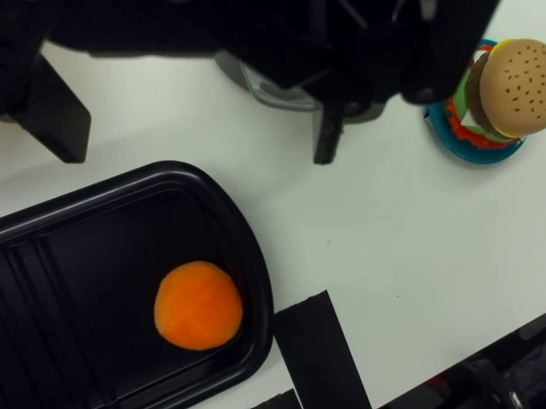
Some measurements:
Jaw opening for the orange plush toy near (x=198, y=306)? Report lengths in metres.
0.054 meters
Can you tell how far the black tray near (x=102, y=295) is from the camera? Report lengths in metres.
0.281 meters
